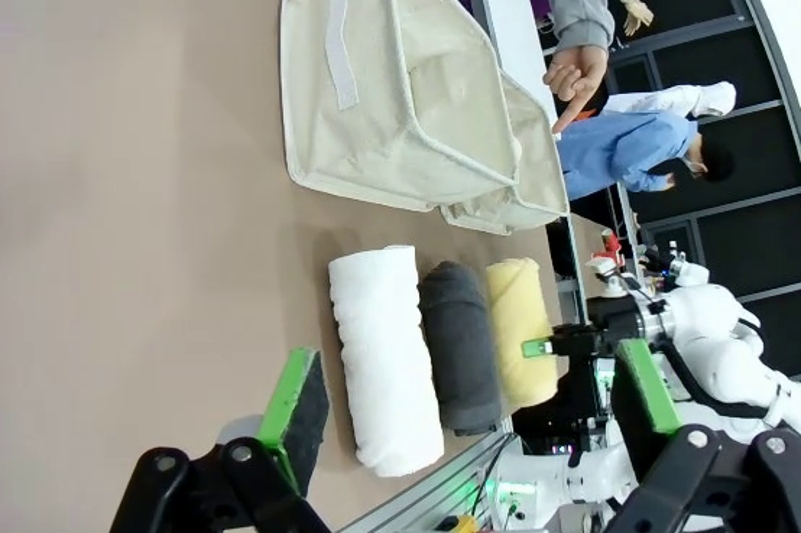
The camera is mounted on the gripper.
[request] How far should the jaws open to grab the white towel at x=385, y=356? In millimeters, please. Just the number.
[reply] 84
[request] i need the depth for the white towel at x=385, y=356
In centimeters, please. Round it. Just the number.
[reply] 44
